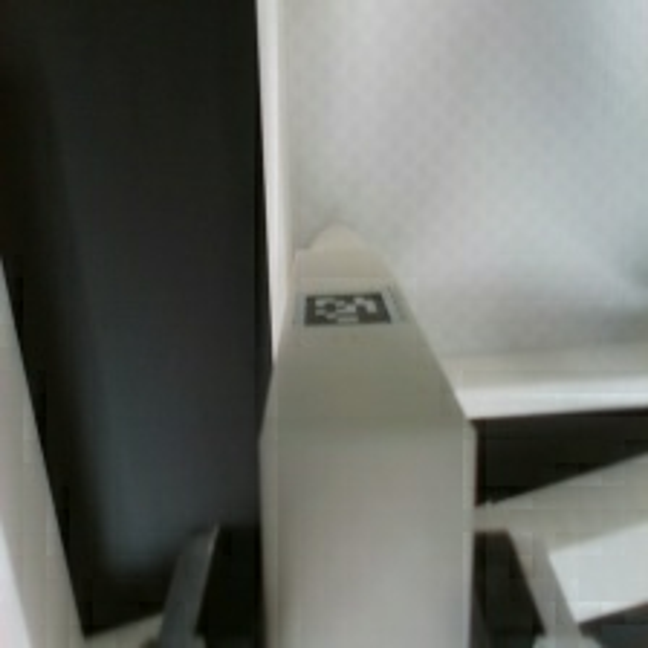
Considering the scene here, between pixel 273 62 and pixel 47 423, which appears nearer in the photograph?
pixel 273 62

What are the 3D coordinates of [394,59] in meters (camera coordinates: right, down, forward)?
(0.027, -0.060, 0.188)

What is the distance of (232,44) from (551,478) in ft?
0.585

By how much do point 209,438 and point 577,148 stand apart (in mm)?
176

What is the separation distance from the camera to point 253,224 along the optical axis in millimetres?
200

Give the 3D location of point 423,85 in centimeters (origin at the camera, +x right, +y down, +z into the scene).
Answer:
(3.9, -5.4, 18.9)

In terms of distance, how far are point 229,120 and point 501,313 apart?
4.99 inches

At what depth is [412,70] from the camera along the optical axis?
0.188 metres

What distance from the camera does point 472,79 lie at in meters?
0.188

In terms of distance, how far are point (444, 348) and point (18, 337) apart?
0.192m

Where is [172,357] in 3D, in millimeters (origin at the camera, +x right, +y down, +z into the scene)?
(-71, 10, 208)

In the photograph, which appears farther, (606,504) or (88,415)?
(88,415)

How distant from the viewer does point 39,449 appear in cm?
21.4

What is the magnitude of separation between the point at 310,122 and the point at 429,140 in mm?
50

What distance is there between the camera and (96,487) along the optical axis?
218mm

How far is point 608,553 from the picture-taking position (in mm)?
184

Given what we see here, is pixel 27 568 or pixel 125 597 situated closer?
pixel 27 568

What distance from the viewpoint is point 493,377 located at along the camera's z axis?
0.196 m

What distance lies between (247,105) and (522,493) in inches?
6.22

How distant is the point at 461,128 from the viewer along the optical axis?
0.191 m

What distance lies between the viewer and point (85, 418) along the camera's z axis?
0.699ft
